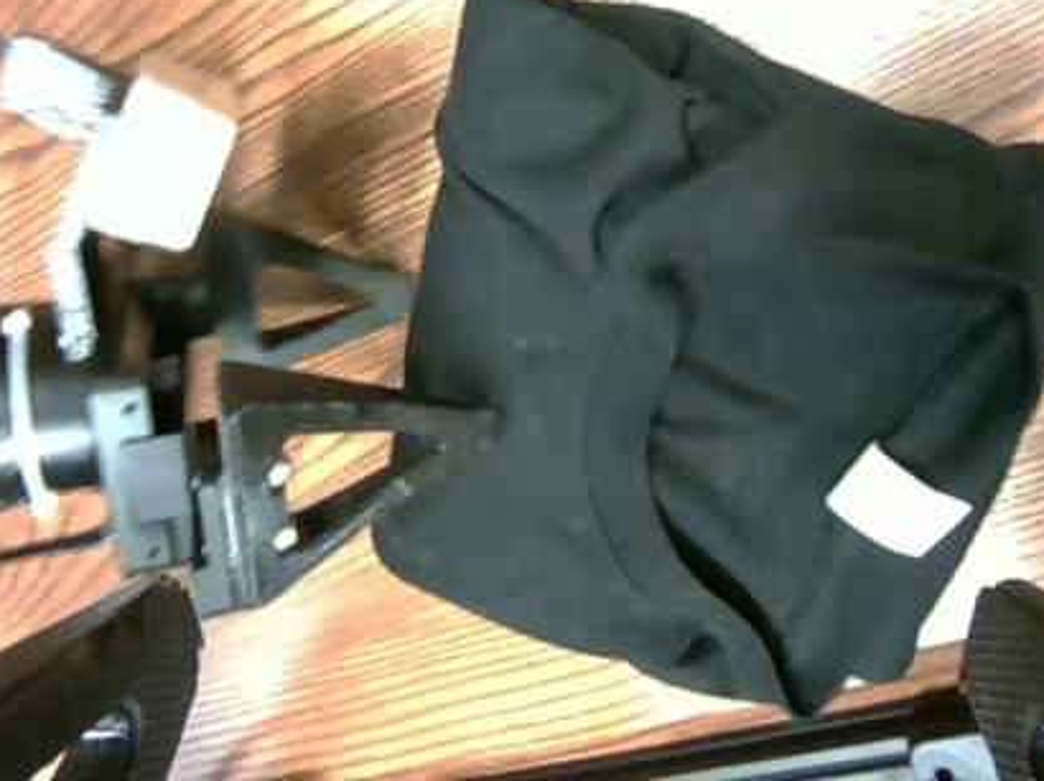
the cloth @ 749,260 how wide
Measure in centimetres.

20.0

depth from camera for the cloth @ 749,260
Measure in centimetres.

25.8

